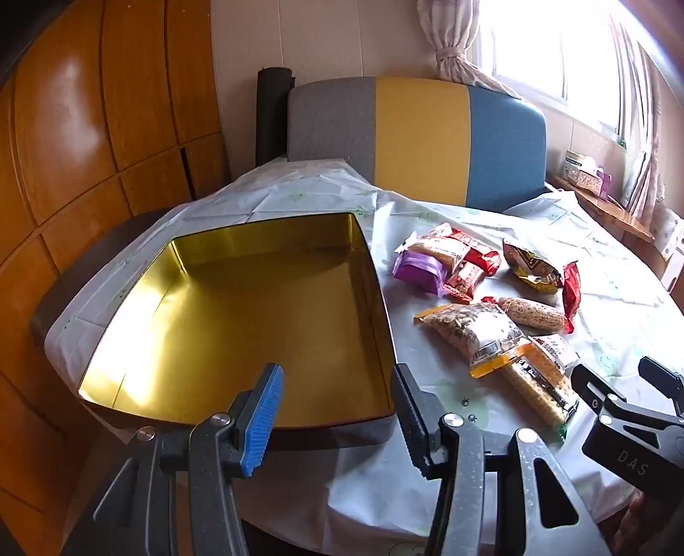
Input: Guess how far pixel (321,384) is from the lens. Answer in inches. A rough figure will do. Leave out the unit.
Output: 8
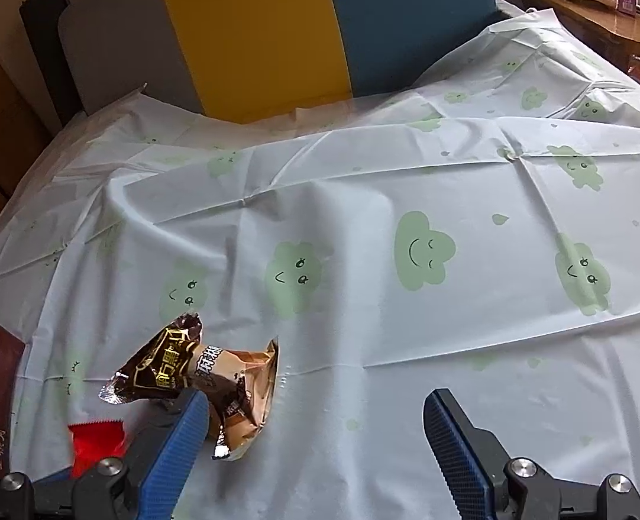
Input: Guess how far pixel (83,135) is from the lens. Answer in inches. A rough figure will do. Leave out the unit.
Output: 26
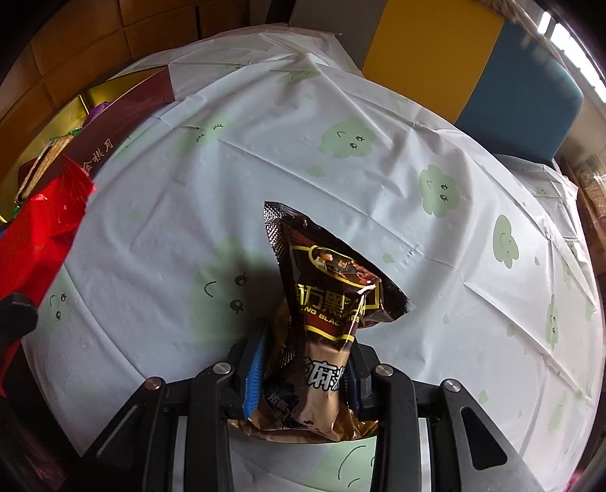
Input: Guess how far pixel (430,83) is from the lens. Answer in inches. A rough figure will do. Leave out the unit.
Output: 20
